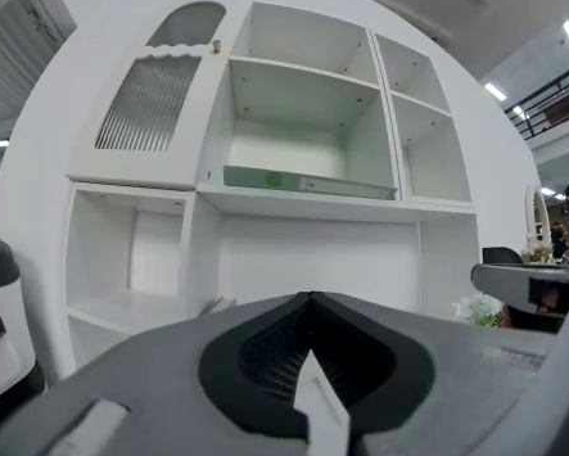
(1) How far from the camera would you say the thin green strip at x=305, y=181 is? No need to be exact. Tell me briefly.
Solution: Maybe 323 mm.
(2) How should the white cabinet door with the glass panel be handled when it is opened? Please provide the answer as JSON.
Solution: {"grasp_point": "knob", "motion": "pull gently", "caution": "avoid pressing on the glass"}
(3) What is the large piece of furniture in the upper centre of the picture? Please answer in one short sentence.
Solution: It is a white cabinet with open shelves.
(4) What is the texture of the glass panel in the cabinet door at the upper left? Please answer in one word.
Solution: Ribbed
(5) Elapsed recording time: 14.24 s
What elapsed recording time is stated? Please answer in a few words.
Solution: 14.24 seconds
